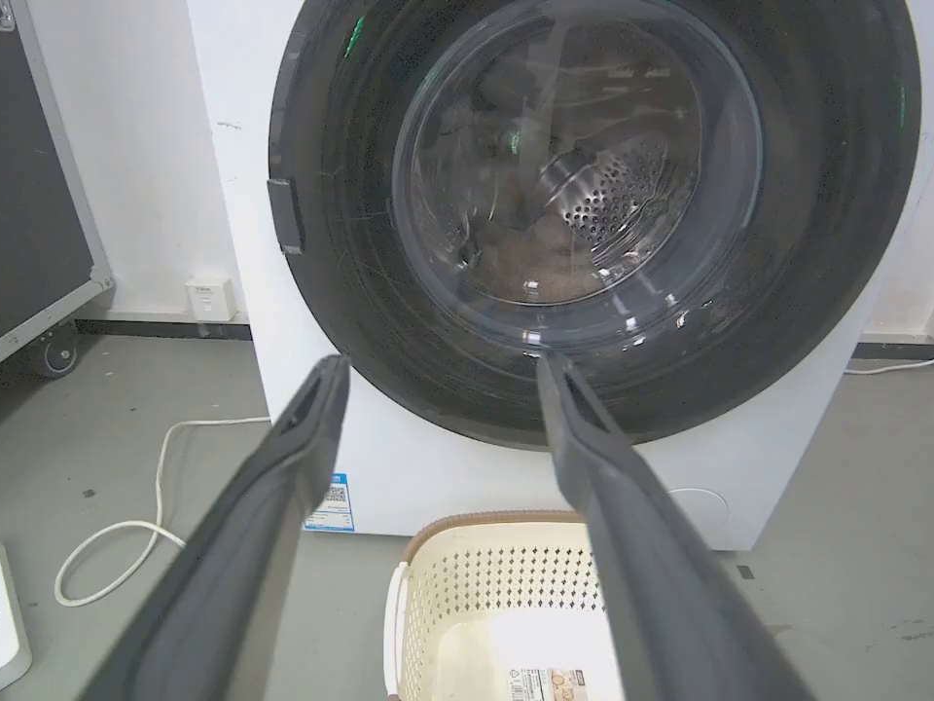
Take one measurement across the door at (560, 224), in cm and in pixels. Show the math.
Physical size ≈ 48.7 cm
Opposite edges: (276, 224), (895, 224)
Size in the image = 895 − 276 = 619 px
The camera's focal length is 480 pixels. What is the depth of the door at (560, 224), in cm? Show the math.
Depth = focal length × physical size ÷ size in the image = 480 × 48.7 ÷ 619 = 37.8 cm
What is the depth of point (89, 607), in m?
0.588
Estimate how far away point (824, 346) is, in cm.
46.0
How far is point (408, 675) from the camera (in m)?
0.427
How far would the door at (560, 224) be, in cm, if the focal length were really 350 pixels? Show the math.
Depth = focal length × physical size ÷ size in the image = 350 × 48.7 ÷ 619 = 27.5 cm
